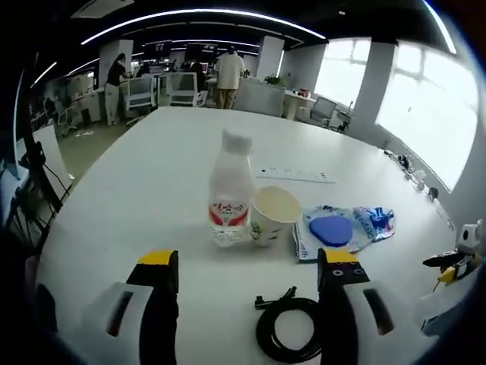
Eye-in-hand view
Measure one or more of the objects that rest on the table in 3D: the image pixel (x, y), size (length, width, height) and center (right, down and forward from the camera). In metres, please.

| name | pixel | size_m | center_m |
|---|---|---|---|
| clear plastic bottle | [231, 184] | [0.048, 0.023, 0.170] | [-0.016, 0.032, 0.189] |

